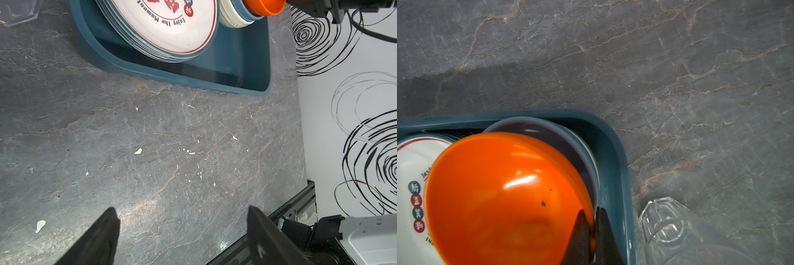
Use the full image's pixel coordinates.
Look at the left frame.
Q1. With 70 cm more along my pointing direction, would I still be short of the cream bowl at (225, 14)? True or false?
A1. false

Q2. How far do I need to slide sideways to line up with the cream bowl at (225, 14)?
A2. The lateral shift required before the jaws line up with the cream bowl at (225, 14) is 7.9 cm right.

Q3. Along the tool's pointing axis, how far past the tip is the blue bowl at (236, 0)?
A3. The axial distance from the jaws to the blue bowl at (236, 0) is 28.2 cm.

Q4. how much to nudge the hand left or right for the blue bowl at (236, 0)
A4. Measured sideways from the fingers, the position of the blue bowl at (236, 0) is 8.9 cm right.

